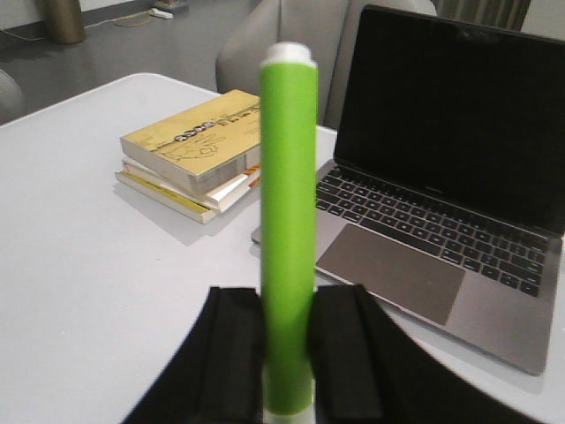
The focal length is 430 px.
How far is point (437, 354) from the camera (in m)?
0.395
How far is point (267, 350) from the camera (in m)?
0.107
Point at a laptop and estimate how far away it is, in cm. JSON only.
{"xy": [440, 205], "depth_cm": 55.7}
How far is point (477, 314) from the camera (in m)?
0.421
